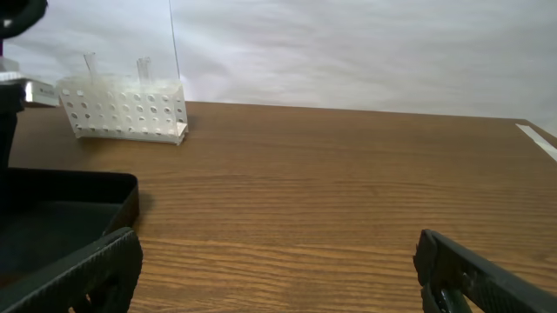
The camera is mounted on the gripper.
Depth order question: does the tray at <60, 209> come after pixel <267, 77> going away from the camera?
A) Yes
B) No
B)
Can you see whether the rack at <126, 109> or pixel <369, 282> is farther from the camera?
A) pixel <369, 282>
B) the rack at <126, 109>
B)
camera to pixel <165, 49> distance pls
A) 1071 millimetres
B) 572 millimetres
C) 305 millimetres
B)
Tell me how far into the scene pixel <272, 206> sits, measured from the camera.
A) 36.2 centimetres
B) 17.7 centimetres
A)
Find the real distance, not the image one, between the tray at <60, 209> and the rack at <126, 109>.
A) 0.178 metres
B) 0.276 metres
A)
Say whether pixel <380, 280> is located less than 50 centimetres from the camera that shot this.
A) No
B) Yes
B)
